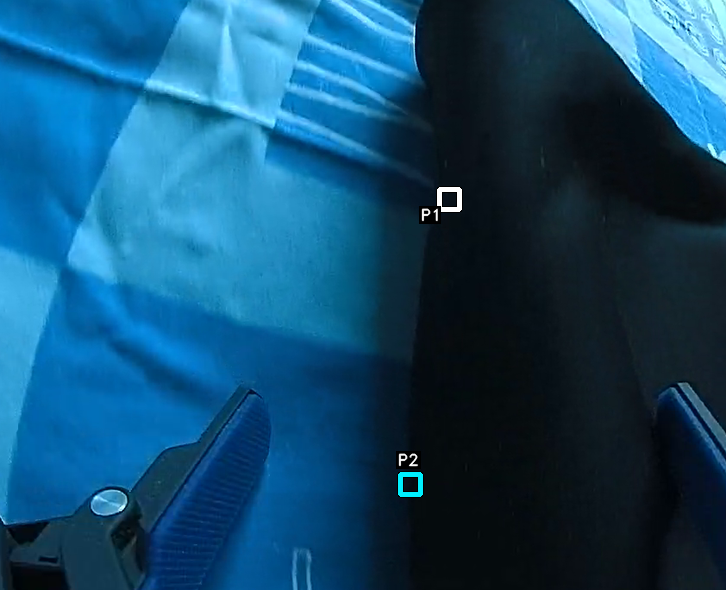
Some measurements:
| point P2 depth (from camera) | 5 in |
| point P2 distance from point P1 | 3 in |
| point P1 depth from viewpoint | 5 in |
